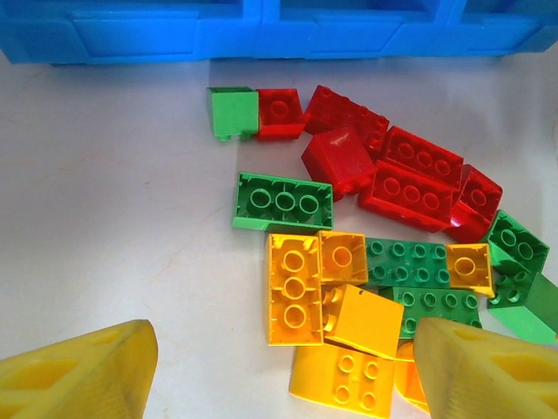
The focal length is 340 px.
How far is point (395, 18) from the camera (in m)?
0.26
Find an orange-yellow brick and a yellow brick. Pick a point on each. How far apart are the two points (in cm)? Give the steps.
Orange-yellow brick: pixel (293, 296), depth ≈ 20.1 cm
Yellow brick: pixel (332, 375), depth ≈ 19.3 cm
Offset across the image ≈ 4.8 cm
Depth offset = 20.1 − 19.3 = 0.8 cm
Straight-line distance = √(offset across the image² + depth offset²) = √(4.8² + 0.8²) = 4.9 cm
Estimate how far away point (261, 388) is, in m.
0.20
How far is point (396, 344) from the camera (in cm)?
19.5
